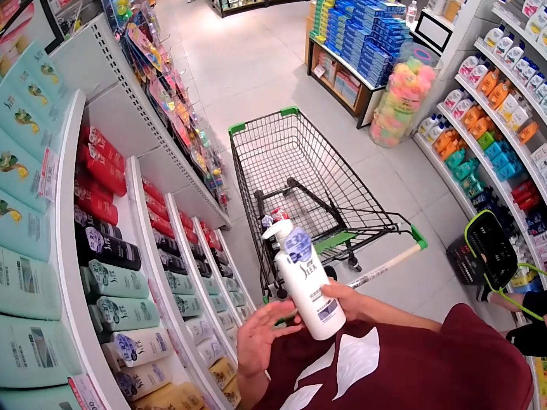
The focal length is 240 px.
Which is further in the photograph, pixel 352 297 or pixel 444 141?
pixel 444 141

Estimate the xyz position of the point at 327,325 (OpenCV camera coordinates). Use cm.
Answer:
(8.5, 20.3, 35.7)

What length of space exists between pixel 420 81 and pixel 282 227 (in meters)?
1.43

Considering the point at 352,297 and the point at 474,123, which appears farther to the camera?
the point at 474,123

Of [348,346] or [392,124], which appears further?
[392,124]

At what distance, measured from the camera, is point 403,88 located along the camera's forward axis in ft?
4.10

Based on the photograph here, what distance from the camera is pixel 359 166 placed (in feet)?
5.53

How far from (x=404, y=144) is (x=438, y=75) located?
80.0 cm

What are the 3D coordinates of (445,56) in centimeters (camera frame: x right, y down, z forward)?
(105.7, -96.0, 98.9)

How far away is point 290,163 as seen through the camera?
1.28 metres

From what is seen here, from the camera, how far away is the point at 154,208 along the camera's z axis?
0.78 meters

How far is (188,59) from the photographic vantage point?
259.9 centimetres

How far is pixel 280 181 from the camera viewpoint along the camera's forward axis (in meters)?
1.28

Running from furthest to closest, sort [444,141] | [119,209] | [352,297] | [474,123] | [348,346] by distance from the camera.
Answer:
1. [444,141]
2. [474,123]
3. [119,209]
4. [352,297]
5. [348,346]

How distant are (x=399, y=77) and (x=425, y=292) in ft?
4.95

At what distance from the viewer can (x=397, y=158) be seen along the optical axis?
176.3 cm

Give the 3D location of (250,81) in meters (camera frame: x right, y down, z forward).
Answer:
(-0.276, -1.290, 2.264)

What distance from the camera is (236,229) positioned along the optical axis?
172.2 centimetres

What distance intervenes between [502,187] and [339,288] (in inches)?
65.29

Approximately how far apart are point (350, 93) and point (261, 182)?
1228 mm

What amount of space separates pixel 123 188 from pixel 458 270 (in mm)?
2031

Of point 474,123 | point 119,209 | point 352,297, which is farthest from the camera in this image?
point 474,123

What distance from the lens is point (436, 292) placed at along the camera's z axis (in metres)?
1.34
